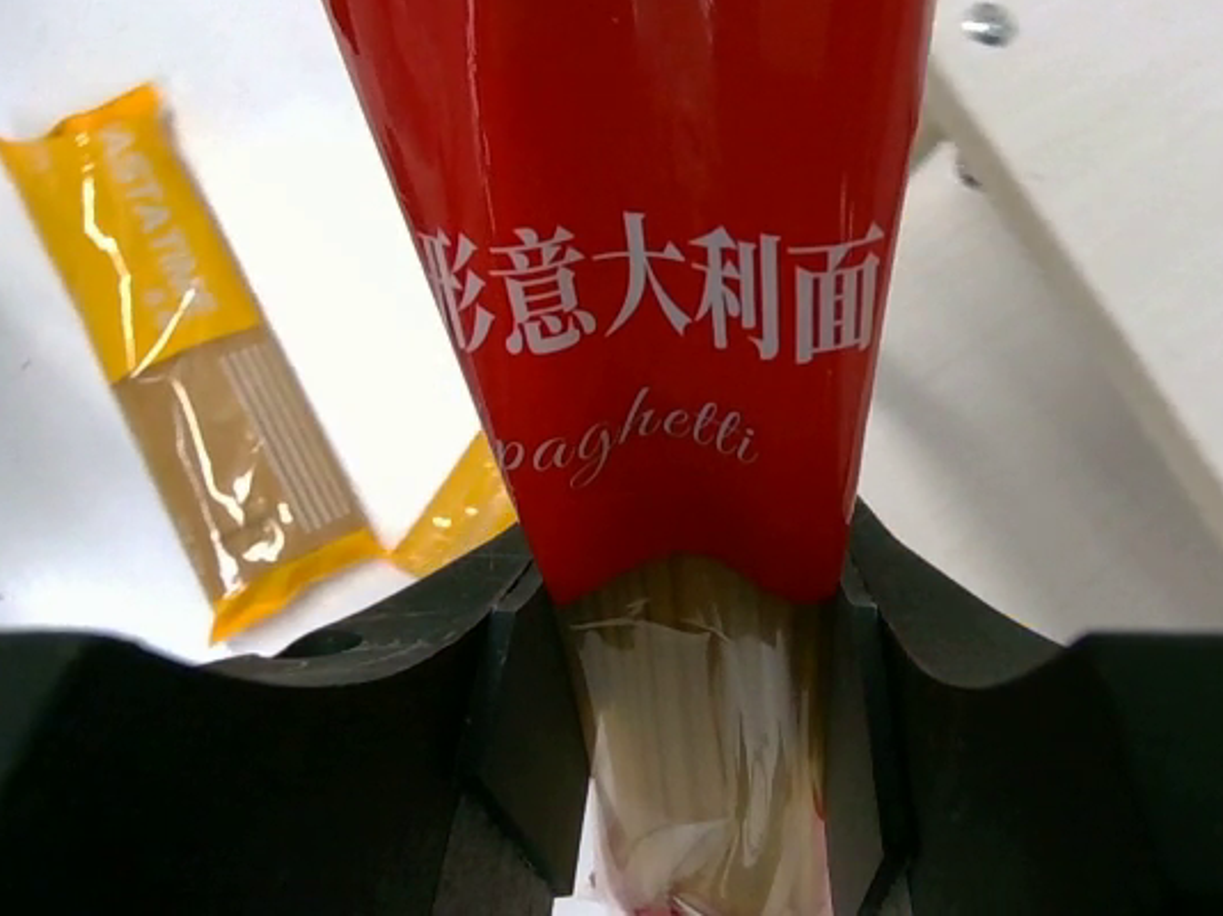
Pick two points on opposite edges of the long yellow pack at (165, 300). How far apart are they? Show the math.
Actual span ~ 29.0 cm
Endpoints: (82, 113), (297, 594)
Span in pixels = sqrt((297 - 82)**2 + (594 - 113)**2) = 527 px
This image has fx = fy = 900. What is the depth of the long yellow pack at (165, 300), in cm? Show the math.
Distance from the camera = focal length * actual span / span in pixels = 900 * 29.0 / 527 = 49.5 cm
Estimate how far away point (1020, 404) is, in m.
0.53
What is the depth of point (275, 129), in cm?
53.7
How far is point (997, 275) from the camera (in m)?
0.55
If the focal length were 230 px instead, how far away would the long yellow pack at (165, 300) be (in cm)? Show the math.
Distance from the camera = focal length * actual span / span in pixels = 230 * 29.0 / 527 = 12.7 cm
